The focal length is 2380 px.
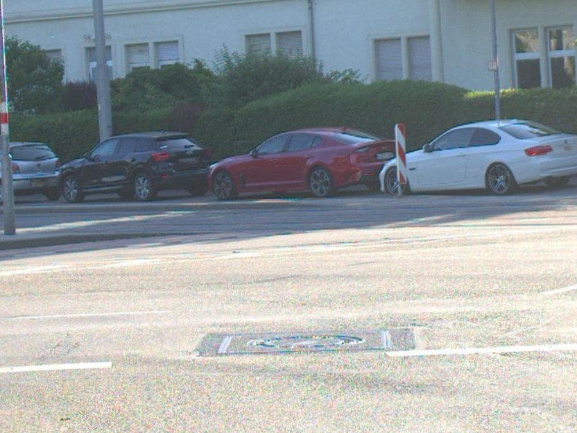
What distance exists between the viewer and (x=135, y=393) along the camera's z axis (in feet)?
39.7

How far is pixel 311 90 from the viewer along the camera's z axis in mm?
54264

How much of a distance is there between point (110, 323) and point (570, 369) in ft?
14.0

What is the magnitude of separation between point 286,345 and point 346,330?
801mm

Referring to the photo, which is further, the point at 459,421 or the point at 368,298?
the point at 368,298

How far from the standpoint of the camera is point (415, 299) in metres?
17.1

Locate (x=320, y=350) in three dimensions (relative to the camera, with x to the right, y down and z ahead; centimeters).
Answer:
(19, 77, 1388)

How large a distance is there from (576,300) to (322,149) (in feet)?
109

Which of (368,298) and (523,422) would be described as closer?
(523,422)

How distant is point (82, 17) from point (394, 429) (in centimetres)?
6625

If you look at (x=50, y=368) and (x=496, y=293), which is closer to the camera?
(x=50, y=368)

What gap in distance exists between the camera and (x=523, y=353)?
43.7 ft

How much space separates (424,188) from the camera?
4078 cm

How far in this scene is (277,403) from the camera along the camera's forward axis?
11.8 metres

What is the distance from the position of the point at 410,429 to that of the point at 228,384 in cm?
193

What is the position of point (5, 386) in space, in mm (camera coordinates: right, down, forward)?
(-1501, 894, 12629)

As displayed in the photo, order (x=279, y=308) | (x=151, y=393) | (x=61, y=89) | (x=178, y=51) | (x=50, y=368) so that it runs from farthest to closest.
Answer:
(x=178, y=51) → (x=61, y=89) → (x=279, y=308) → (x=50, y=368) → (x=151, y=393)

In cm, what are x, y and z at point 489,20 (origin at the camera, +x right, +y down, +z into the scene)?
(587, -567, 6912)

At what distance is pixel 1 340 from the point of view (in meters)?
15.0

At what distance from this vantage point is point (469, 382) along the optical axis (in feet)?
40.2

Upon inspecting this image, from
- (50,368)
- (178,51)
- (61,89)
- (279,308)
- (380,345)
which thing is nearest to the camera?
(50,368)

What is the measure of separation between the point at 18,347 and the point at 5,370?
1.20 metres

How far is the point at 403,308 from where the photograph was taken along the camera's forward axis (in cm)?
1626
